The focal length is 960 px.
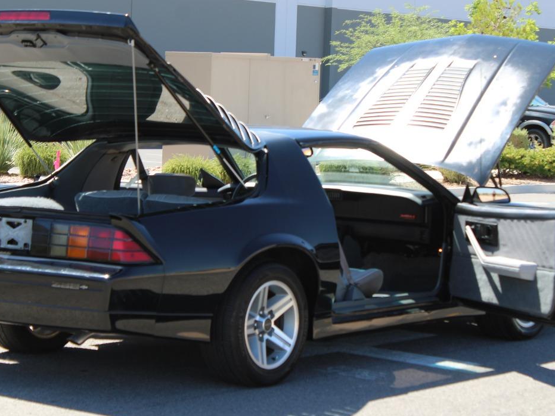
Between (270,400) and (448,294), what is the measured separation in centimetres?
168

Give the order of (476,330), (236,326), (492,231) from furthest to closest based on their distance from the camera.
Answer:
(476,330) > (492,231) > (236,326)

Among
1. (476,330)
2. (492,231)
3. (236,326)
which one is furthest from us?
(476,330)

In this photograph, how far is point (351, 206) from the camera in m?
6.64

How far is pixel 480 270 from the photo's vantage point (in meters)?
5.84

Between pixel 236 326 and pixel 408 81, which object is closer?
pixel 236 326

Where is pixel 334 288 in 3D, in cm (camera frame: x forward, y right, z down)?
(544, 32, 46)

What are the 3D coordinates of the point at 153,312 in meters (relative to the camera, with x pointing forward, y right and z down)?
(4.68, -0.61, 0.51)

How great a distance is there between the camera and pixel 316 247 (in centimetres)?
533

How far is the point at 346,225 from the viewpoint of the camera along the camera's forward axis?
670cm

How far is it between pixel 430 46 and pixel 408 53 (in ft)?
0.65

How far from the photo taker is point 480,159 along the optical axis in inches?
238

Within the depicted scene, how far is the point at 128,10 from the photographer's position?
34860 mm

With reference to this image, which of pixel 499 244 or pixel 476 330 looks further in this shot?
pixel 476 330

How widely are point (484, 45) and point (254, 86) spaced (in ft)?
40.4

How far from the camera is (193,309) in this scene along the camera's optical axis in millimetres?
4803

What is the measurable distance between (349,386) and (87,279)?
1639 millimetres

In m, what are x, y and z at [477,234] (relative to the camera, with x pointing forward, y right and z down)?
(5.89, 1.22, 0.16)

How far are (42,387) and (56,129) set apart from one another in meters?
1.86

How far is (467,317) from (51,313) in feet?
9.49

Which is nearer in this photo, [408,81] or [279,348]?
[279,348]

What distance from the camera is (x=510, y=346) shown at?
21.1 feet

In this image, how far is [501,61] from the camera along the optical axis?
258 inches
